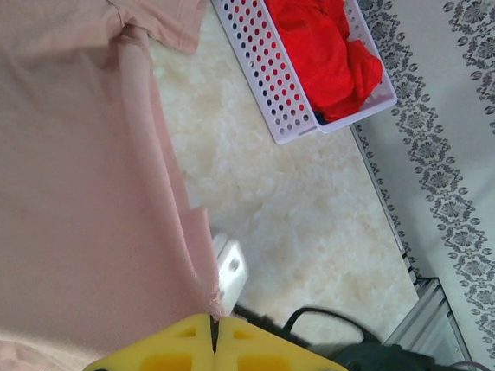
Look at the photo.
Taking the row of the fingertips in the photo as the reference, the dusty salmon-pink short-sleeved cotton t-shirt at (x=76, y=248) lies above it.
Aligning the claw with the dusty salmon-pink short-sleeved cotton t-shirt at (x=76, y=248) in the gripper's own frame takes 4.8 in to the left and 3.5 in down.
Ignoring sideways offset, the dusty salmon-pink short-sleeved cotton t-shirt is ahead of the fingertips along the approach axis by 7.2 in.
